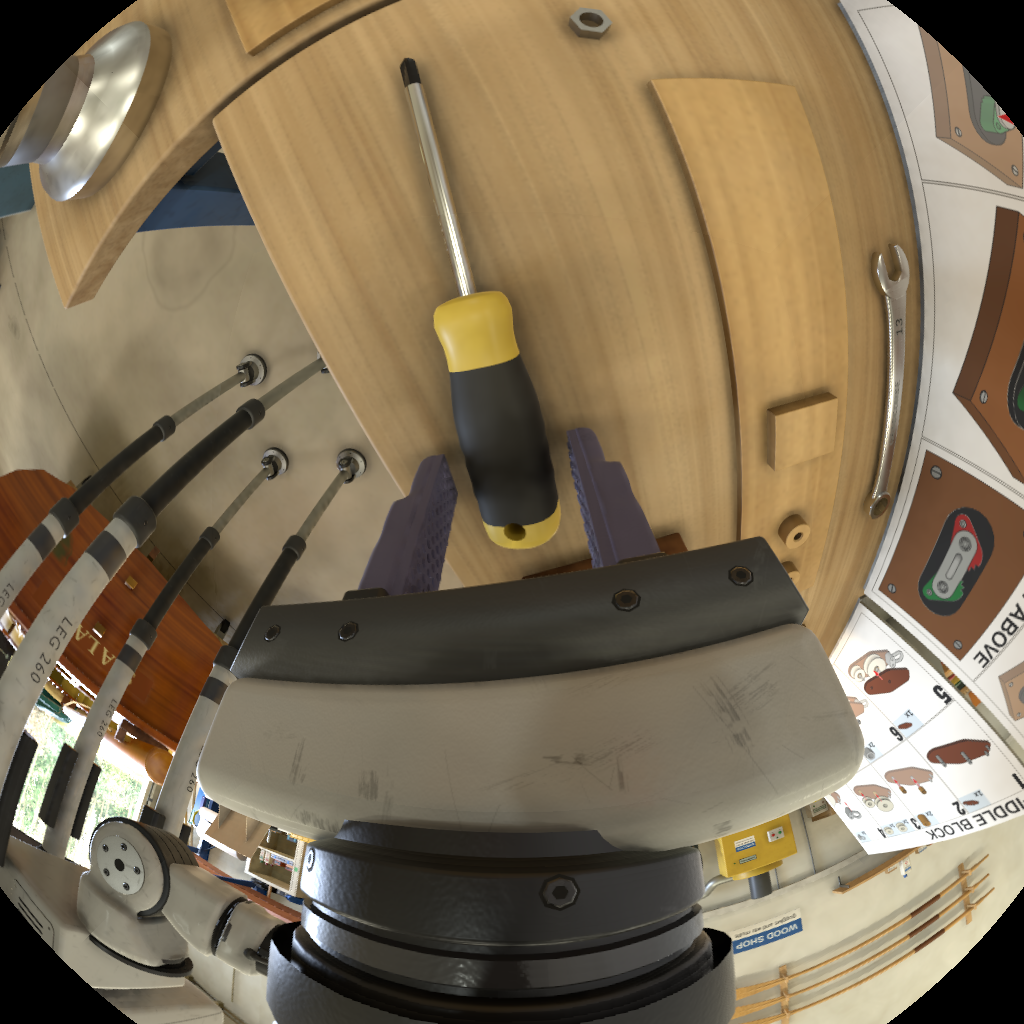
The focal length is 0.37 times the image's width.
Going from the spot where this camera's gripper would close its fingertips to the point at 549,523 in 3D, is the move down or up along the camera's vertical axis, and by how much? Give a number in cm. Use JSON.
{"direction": "down", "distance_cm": 2.4}

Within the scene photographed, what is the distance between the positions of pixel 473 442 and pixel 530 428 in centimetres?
2.0

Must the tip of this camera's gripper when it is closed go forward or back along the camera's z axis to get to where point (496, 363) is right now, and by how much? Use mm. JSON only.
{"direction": "back", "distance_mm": 34}

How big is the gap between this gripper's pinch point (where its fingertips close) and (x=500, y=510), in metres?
0.02

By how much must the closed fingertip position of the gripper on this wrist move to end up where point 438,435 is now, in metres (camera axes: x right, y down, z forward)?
(-0.030, -0.013, 0.008)

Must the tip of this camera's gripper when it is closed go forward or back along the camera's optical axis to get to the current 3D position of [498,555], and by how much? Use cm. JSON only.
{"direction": "forward", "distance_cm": 4.9}

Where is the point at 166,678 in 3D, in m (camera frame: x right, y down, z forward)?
(-1.144, 0.551, 0.811)

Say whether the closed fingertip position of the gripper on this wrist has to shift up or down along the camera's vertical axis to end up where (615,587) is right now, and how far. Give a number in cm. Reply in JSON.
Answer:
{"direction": "down", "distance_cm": 3.2}

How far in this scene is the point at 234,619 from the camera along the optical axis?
164.5 centimetres

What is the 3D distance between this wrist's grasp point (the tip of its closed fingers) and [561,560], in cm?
7.4

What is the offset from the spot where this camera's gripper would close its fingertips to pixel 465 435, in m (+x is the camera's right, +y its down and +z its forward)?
(-0.015, -0.007, -0.020)

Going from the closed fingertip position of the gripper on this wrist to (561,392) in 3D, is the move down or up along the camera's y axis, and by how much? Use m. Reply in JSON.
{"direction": "up", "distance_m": 0.028}

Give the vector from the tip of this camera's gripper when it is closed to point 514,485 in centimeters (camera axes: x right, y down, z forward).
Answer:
(0.2, 1.0, -1.4)

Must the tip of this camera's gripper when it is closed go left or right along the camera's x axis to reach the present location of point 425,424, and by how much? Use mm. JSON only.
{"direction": "left", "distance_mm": 36}

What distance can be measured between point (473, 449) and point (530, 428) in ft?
0.07

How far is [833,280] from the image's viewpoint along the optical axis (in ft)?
0.33

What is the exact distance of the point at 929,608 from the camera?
0.16m

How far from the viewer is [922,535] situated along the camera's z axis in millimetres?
154

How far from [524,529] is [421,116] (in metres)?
0.16

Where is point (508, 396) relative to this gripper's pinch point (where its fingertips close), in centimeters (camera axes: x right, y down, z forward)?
(0.0, -1.8, -3.0)
